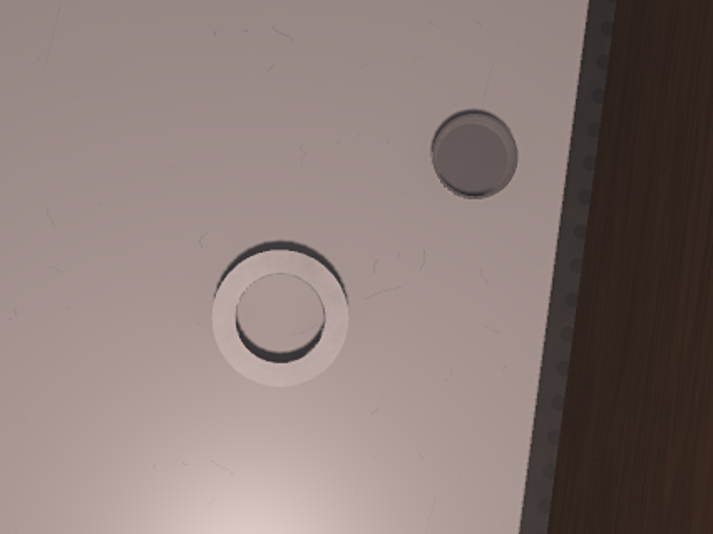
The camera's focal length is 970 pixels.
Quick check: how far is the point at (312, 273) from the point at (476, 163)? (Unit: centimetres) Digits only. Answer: 17.4
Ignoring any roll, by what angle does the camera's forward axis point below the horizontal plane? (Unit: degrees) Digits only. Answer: 84
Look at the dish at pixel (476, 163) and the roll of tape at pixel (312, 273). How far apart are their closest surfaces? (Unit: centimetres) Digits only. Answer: 12.2
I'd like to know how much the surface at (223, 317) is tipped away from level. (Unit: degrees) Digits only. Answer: 0
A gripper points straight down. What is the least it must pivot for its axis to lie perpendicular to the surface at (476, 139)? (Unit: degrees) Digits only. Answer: 0
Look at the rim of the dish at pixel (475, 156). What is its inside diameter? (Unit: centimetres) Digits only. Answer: 6.8
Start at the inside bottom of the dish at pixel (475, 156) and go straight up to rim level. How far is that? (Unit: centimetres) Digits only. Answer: 1.2
